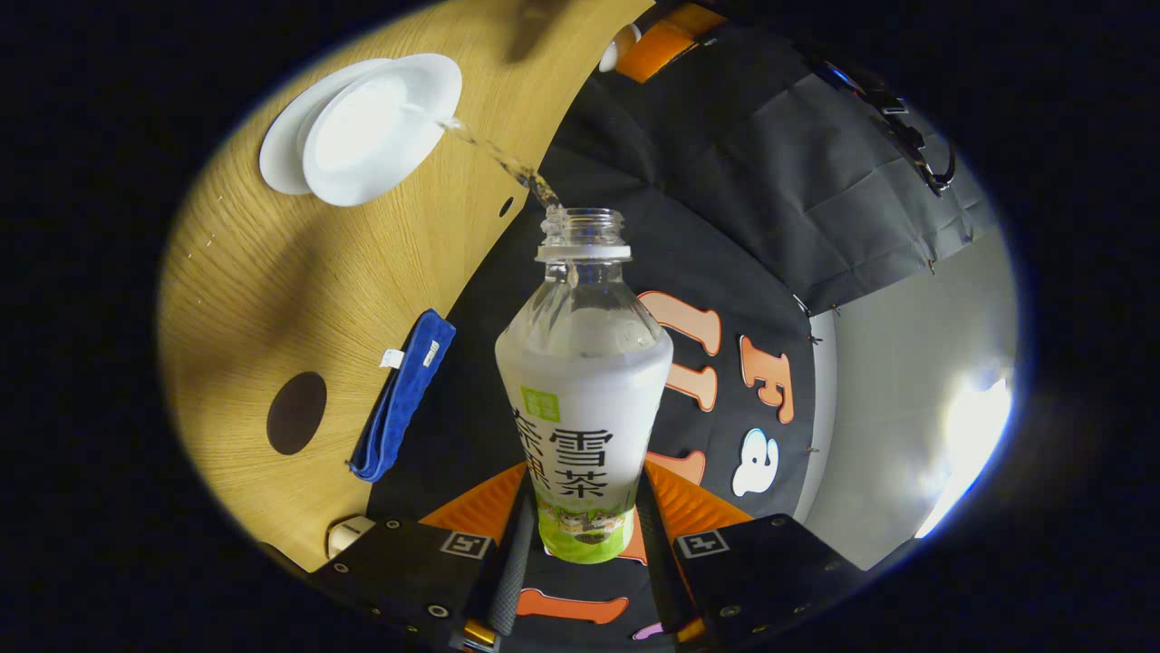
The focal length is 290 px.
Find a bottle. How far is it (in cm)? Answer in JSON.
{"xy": [582, 345], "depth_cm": 7.9}
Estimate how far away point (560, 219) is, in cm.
8.4
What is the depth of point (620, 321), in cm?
8.4
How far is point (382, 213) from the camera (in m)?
0.183
